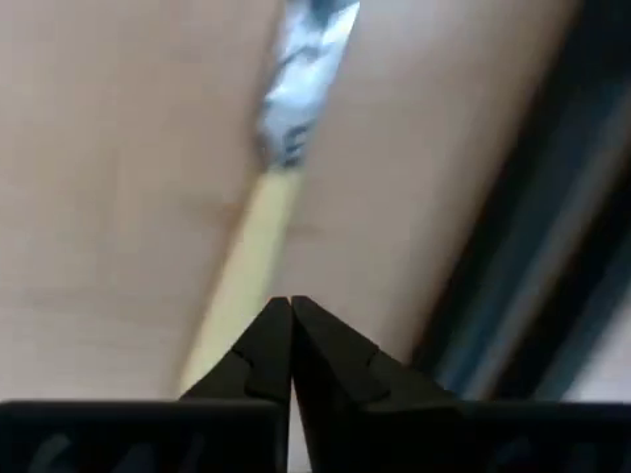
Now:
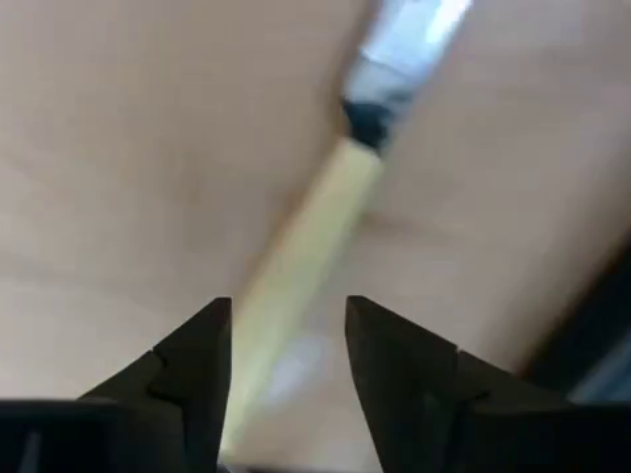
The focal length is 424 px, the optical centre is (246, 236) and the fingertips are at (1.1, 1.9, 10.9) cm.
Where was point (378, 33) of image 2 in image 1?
[276, 82]
